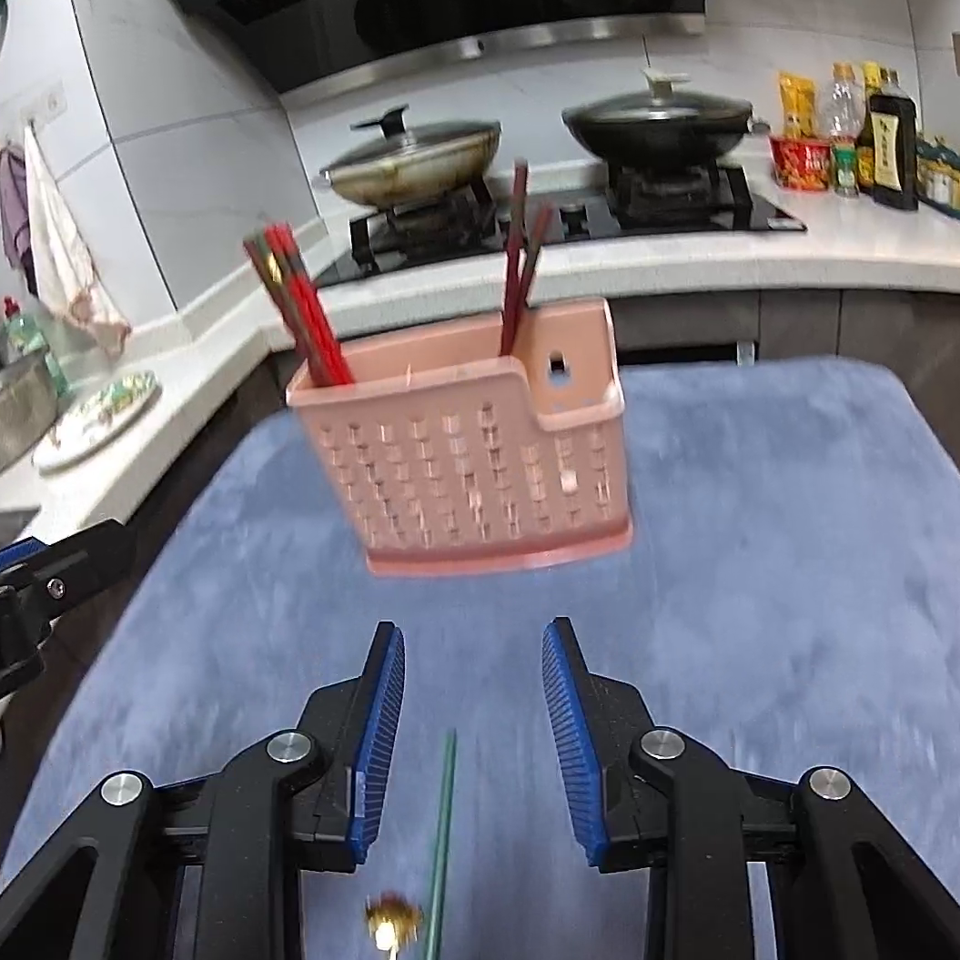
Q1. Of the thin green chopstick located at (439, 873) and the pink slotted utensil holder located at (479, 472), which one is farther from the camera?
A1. The pink slotted utensil holder is the more distant one.

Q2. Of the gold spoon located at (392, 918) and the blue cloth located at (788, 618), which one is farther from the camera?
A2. The blue cloth is the more distant one.

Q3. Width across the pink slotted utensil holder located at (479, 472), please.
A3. About 17.9 cm across.

